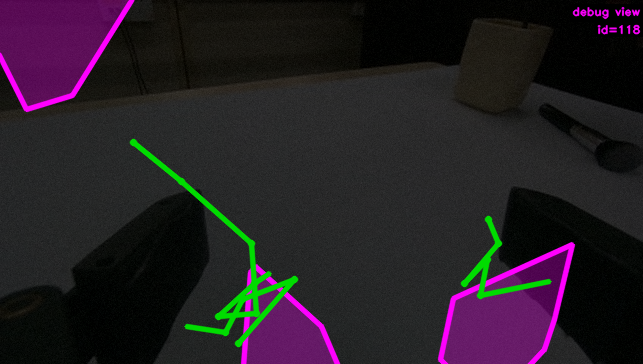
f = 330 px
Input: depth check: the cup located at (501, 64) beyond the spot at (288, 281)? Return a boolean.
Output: true
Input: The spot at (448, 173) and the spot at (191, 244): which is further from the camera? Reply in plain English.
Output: The farther one is the spot at (448, 173).
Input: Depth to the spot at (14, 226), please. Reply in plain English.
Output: I'd say 8 in.
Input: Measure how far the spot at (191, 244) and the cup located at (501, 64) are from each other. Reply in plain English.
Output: I'd say 18 in.
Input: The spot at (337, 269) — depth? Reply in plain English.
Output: Depth: 8 in.
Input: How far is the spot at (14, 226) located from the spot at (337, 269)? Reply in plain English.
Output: roughly 8 in
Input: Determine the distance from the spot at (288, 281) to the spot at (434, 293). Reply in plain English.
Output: My estimate is 3 in.
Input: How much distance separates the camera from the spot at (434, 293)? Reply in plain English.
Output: I'd say 8 in.
